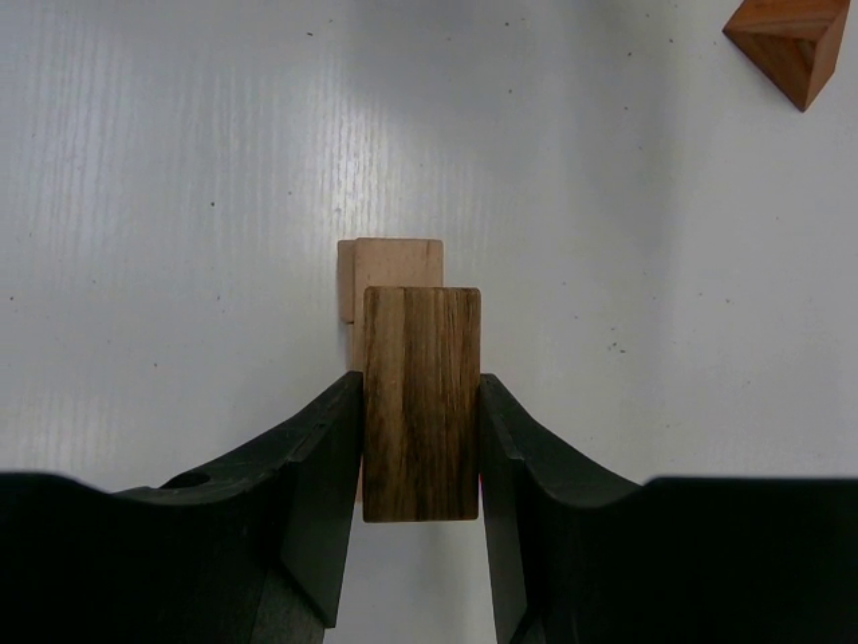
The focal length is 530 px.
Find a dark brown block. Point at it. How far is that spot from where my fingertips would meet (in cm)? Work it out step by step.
Where the fingertips would meet: pixel (420, 386), depth: about 14.9 cm
Dark brown block: pixel (421, 332), depth: about 13.2 cm
Ahead = object depth - fingertip depth = 13.2 - 14.9 = -1.7 cm
Right of the fingertips: about 0.1 cm
Down from the fingertips: about -1.6 cm
Distance = sqrt(ahead^2 + right^2 + down^2) = sqrt((-1.7)^2 + 0.1^2 + (-1.6)^2) = 2.3 cm
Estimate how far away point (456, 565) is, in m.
0.226
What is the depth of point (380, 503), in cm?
13.1
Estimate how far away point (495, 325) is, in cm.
23.0
